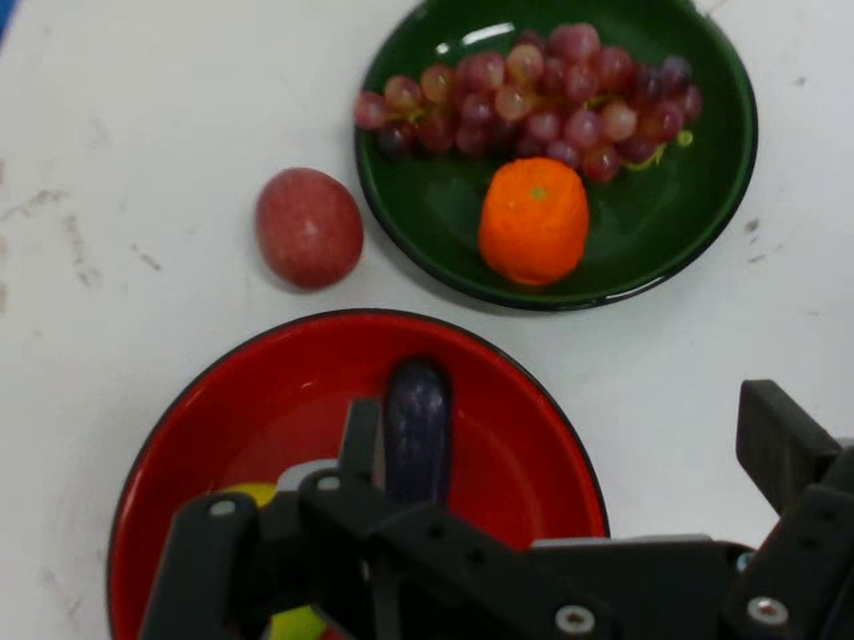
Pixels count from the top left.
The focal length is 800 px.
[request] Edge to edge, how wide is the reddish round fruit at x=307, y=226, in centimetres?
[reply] around 5.6 centimetres
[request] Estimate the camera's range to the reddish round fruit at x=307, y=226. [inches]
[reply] around 16.4 inches
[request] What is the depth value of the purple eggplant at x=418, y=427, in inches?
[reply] around 15.4 inches
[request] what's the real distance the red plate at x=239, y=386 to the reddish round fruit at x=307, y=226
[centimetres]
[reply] around 9.2 centimetres
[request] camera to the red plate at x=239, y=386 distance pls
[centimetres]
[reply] around 42.6 centimetres
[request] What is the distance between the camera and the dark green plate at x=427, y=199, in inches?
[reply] around 18.5 inches
